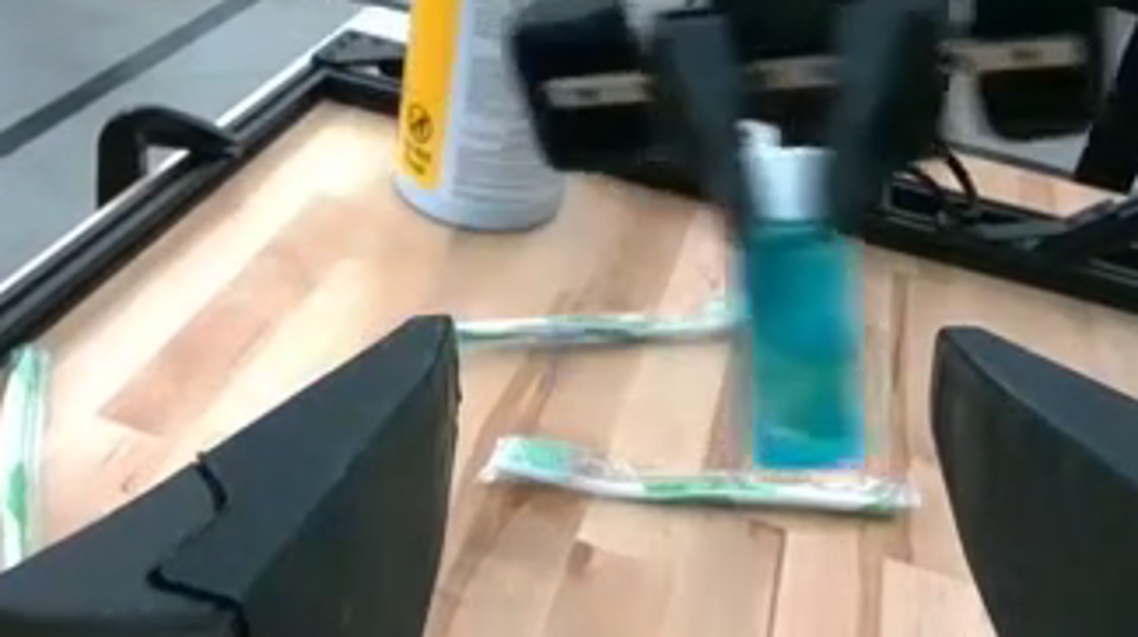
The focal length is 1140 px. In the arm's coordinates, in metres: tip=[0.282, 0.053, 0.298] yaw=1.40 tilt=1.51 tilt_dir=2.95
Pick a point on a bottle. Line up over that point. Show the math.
Bottle: pixel (803, 344)
Spot straight below the gripper: below the picture
Error right in the picture ≈ 0.066 m
Error up in the picture ≈ 0.176 m
Picture right, in the arm's axes = (cos(yaw), sin(yaw)) = (cos(1.40), sin(1.40)) = (0.170, 0.985)
Picture up, in the arm's axes = (-sin(yaw), cos(yaw)) = (-0.985, 0.170)
Move = error right × picture right + error up × picture up = 0.066 × (0.170, 0.985) + 0.176 × (-0.985, 0.170) = (-0.162, 0.095) m
Target = tip + move = (0.282, 0.053) + (-0.162, 0.095) = (0.120, 0.148) m
Distance to move = √((-0.162)² + 0.095²) = 0.188 m
Lined up already (within 0.02 m)? 0.188 ≥ 0.02, so no
